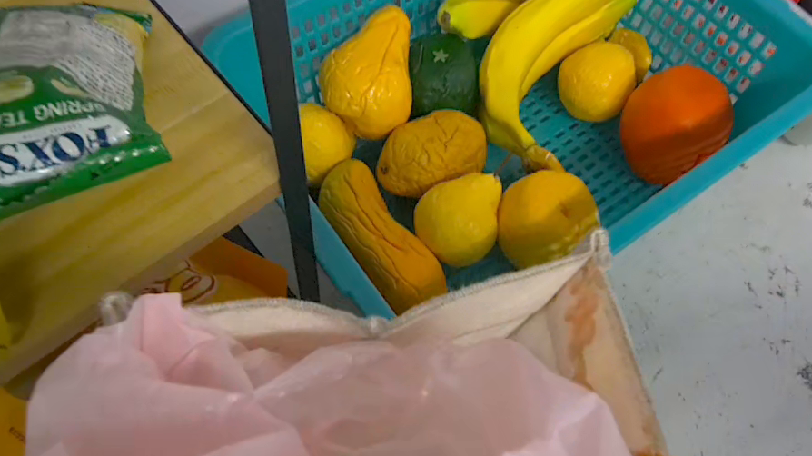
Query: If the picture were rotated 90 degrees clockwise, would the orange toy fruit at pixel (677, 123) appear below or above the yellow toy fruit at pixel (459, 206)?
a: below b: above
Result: a: below
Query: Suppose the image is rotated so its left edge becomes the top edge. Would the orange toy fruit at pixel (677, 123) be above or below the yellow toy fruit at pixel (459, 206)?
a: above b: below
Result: b: below
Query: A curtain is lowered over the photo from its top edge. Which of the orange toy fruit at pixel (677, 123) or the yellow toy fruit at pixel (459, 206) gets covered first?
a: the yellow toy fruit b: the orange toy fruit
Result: b: the orange toy fruit
